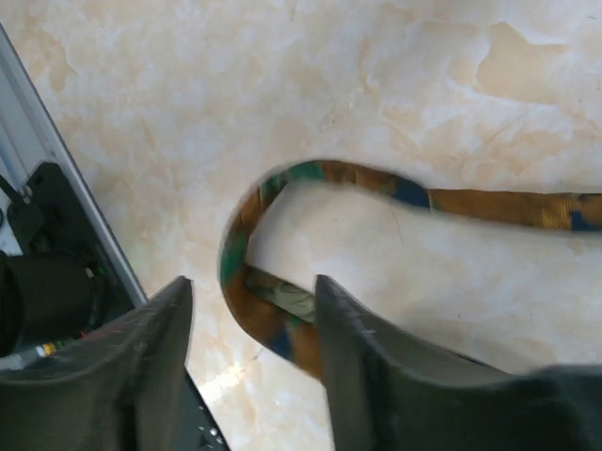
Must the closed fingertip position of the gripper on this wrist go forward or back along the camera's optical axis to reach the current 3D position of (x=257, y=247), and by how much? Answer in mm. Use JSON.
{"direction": "forward", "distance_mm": 85}

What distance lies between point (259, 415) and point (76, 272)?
14.8 cm

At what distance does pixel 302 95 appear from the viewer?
0.717ft

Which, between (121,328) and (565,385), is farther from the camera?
(121,328)

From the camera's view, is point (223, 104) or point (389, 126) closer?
point (389, 126)

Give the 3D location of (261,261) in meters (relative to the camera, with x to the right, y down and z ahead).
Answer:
(-0.023, 0.021, 0.232)

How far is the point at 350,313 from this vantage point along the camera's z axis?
0.348 feet

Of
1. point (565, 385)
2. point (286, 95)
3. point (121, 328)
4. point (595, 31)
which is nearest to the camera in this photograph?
point (565, 385)

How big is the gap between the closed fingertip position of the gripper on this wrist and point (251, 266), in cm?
8.7

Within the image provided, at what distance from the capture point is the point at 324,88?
0.702 feet

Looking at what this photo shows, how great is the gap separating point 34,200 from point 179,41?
0.167m

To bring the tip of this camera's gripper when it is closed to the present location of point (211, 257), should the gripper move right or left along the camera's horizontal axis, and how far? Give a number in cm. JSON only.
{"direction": "left", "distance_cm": 3.8}

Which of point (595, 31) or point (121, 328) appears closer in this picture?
point (121, 328)

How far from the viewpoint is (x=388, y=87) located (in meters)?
0.202

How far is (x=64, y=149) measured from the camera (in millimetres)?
293

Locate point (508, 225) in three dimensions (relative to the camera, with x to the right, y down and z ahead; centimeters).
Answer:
(9.0, 0.0, 18.4)

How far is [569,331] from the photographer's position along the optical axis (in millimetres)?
178

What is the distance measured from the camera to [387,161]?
0.203 m

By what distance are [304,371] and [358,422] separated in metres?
0.146

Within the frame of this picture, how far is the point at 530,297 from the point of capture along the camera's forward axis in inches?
7.19

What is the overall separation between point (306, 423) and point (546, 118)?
190 mm

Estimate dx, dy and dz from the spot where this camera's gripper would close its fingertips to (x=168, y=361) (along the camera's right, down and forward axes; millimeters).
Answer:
(-16, 13, -47)

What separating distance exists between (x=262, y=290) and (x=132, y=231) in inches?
4.23

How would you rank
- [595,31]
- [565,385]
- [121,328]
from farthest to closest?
1. [595,31]
2. [121,328]
3. [565,385]

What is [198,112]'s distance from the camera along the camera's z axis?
0.245m

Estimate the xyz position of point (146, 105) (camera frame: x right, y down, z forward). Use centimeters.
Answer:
(-10.2, -7.9, 26.1)
